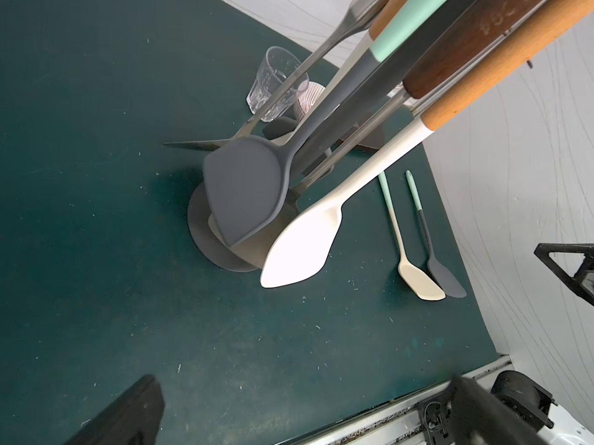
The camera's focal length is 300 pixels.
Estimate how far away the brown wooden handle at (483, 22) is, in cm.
14.3
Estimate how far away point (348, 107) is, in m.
0.235
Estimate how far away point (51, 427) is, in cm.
24.6
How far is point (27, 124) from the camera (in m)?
0.314
